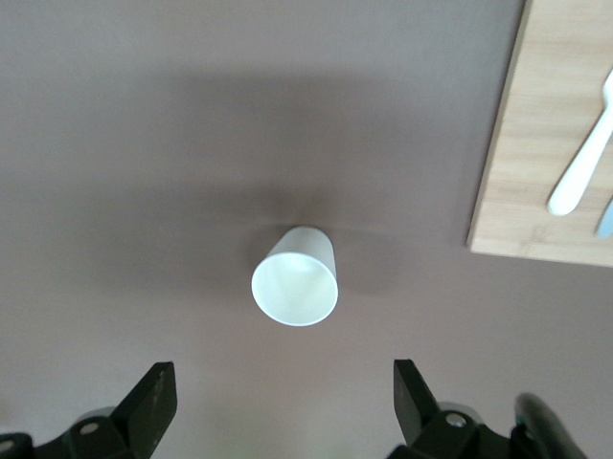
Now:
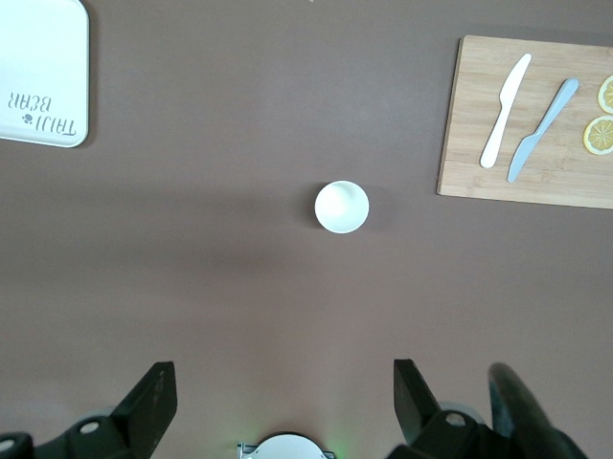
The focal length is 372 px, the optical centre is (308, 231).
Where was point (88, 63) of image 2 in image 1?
out of view
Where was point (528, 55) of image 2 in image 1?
out of view
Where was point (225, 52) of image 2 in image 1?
[108, 21]
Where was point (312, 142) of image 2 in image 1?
[262, 165]
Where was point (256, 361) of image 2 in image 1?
[216, 429]
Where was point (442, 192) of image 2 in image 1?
[474, 248]
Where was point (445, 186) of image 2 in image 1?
[481, 240]
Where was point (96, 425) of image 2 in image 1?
on the gripper
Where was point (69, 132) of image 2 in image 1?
out of view
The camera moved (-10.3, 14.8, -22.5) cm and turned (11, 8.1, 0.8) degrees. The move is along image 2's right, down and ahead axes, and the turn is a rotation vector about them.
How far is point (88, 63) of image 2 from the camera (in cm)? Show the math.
In image 1: out of view, so can't triangulate
Estimated depth ≈ 55.7 cm
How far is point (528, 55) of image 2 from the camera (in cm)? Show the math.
In image 1: out of view, so can't triangulate
Estimated depth ≈ 54.9 cm
